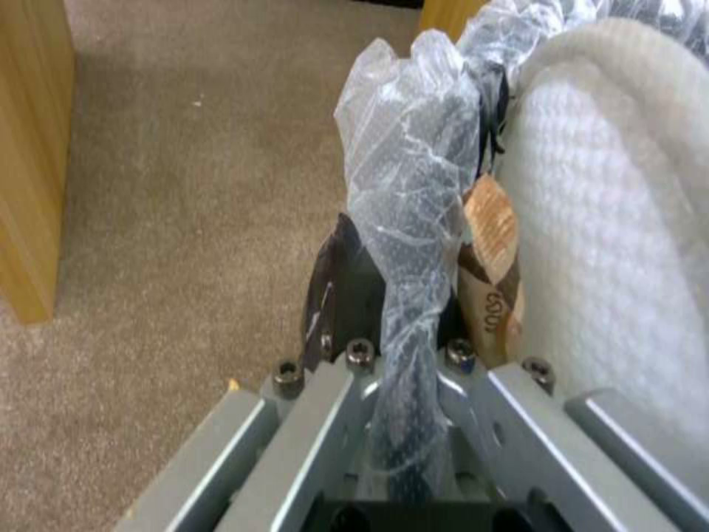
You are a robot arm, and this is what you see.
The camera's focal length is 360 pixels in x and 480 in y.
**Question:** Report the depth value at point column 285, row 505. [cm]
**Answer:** 6.1

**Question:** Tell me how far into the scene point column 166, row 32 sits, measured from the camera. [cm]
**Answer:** 66.4

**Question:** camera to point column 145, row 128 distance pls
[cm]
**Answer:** 52.8

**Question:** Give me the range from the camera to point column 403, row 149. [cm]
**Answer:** 10.9

